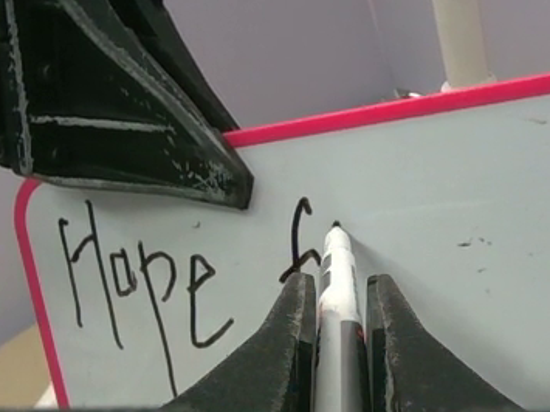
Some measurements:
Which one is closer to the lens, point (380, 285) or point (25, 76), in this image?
Point (380, 285), it seems.
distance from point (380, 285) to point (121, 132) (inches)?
It's about 5.3 inches.
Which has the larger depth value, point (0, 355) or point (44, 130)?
Point (0, 355) sits farther back.
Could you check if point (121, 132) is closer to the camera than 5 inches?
no
